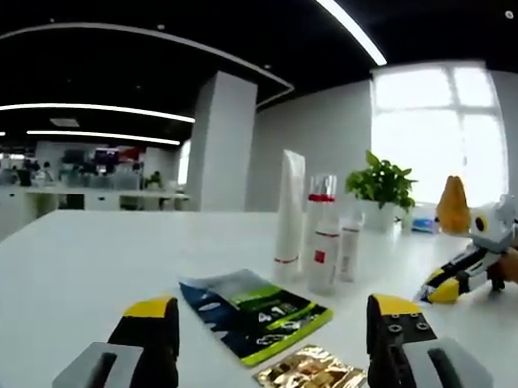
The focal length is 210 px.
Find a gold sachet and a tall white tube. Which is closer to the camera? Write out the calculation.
Gold sachet: at (310, 382), depth ≈ 10.6 cm
Tall white tube: at (289, 212), depth ≈ 28.6 cm
Comparison: 10.6 < 28.6
Answer: gold sachet
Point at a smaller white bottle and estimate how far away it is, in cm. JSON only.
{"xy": [348, 243], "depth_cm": 30.2}
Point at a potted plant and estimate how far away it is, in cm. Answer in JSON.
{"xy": [378, 189], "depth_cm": 87.6}
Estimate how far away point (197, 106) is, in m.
2.918
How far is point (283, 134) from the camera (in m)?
3.325
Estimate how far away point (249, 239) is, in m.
0.537
